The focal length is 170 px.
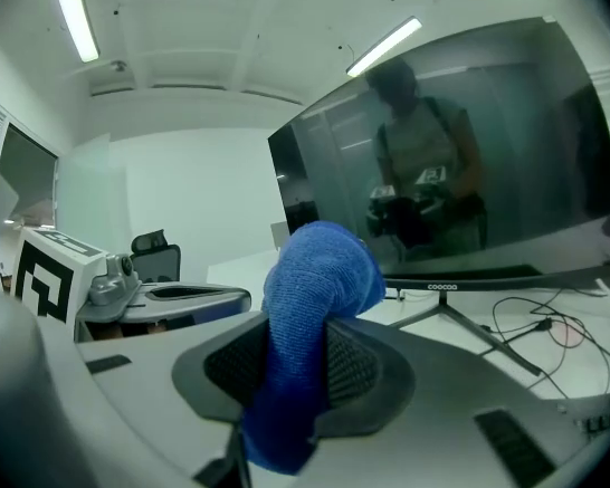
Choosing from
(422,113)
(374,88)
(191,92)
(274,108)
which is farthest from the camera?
(274,108)

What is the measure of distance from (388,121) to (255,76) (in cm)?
318.9

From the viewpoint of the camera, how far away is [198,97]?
1.700m

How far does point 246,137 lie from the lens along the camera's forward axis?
208.2 cm

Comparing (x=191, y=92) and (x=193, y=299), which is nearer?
(x=193, y=299)

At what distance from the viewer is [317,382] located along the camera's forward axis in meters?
0.089

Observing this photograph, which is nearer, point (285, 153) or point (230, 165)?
point (285, 153)

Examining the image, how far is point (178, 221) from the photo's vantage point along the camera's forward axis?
1651 mm

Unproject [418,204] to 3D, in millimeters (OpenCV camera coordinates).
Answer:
(161, -52, 212)

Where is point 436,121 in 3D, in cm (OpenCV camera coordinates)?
(17.7, -15.6, 15.8)

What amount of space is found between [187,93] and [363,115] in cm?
306.8

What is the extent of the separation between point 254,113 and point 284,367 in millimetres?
3066

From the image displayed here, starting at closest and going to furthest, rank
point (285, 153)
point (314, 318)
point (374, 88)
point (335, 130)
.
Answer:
point (314, 318)
point (374, 88)
point (335, 130)
point (285, 153)

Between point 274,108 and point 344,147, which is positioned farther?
point 274,108

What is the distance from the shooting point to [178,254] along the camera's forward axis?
1.127m

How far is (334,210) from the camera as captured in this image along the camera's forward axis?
1.001ft

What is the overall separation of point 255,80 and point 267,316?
345.5cm

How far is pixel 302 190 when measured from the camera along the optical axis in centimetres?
34.0

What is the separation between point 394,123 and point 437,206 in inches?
5.15

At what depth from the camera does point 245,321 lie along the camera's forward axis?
3.32 inches

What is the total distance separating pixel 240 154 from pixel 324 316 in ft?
8.178

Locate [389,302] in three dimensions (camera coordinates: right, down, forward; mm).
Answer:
(213, 148, 400)

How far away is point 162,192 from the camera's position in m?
1.549
